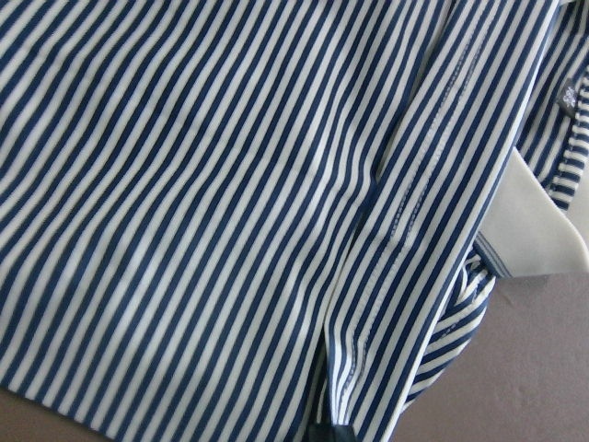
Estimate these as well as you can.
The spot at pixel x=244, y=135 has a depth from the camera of 170 millimetres.
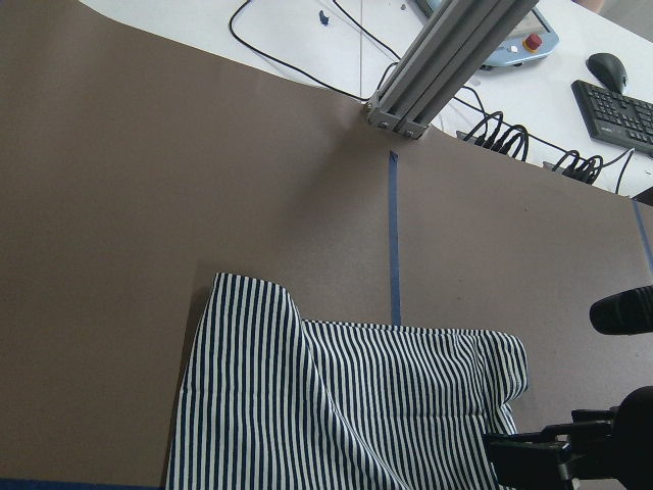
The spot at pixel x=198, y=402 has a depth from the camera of 340 millimetres.
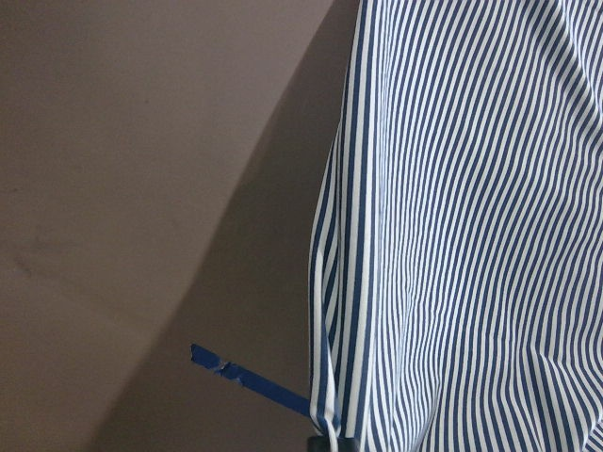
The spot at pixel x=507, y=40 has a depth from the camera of 315 millimetres.
